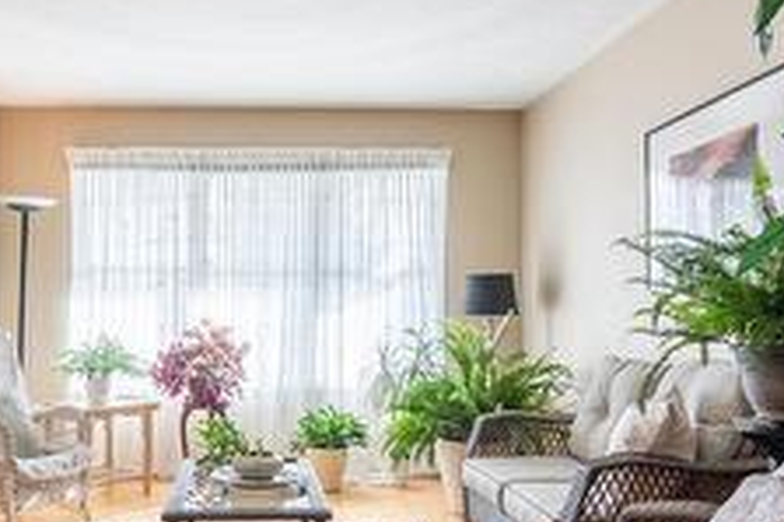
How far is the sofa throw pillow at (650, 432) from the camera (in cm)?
281.4
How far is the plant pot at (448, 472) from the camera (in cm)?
449.2
